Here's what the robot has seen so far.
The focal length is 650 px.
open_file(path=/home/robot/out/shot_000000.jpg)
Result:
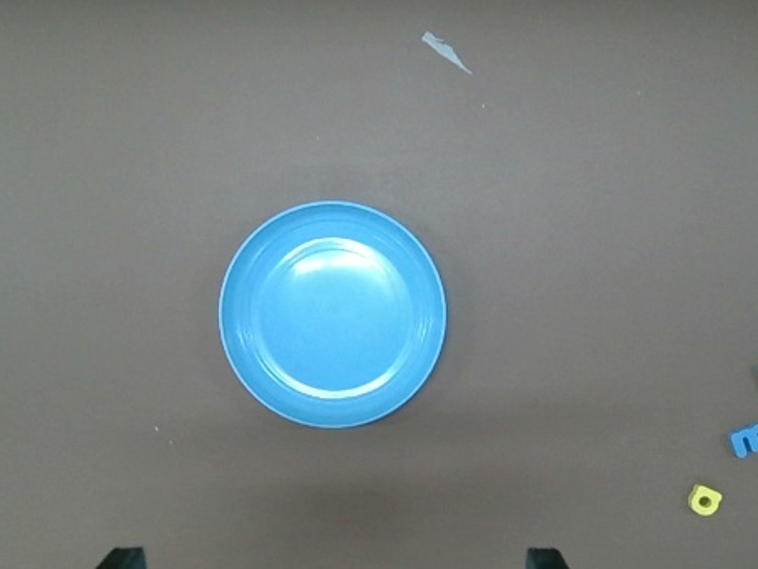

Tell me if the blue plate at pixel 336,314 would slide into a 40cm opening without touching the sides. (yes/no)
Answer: yes
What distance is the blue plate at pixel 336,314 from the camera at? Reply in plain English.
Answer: Looks like 57.7cm.
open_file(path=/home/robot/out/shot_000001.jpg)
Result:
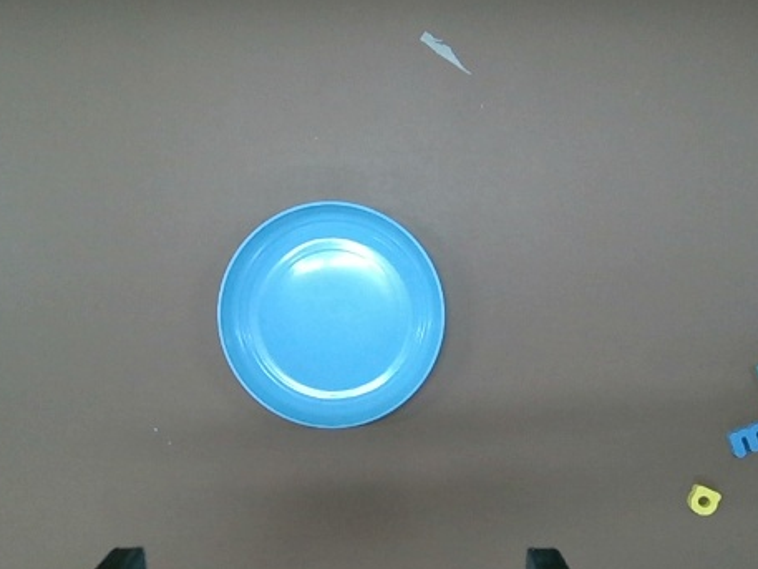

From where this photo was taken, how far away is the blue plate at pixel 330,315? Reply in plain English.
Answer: I'd say 57.7cm.
